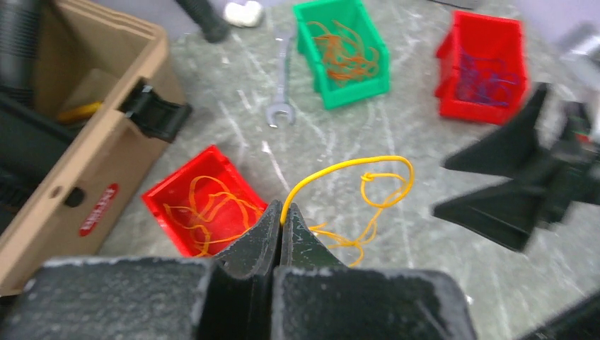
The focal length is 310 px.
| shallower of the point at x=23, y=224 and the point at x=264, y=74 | the point at x=23, y=224 |
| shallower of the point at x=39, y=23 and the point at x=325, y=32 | the point at x=39, y=23 |
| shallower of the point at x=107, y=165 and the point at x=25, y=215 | the point at x=25, y=215 |
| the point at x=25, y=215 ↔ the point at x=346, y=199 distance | 0.393m |
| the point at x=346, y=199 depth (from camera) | 0.489m |
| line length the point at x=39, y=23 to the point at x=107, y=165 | 0.201m |
